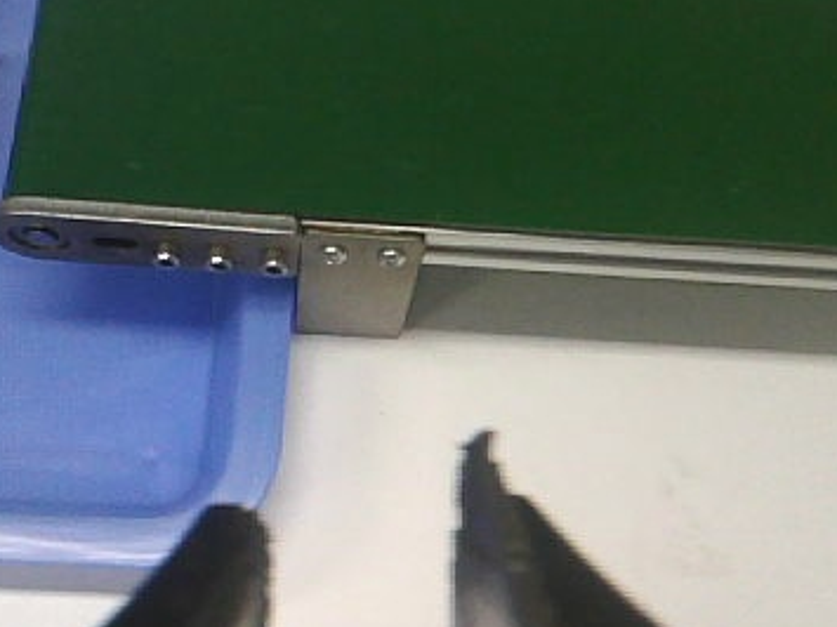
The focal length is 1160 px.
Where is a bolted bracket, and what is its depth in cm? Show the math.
Location: (357, 274)
Edges: (301, 276), (414, 284)
Apparent size = √((414 - 301)² + (284 - 276)²) = 113 px
Actual size ≈ 3.1 cm
Distance from the camera = focal length × actual size / apparent size = 1160 × 3.1 / 113 = 31.8 cm
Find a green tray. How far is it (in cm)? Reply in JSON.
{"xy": [463, 34], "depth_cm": 32.3}
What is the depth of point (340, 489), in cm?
34.3
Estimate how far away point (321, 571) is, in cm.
33.3
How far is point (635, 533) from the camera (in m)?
0.35
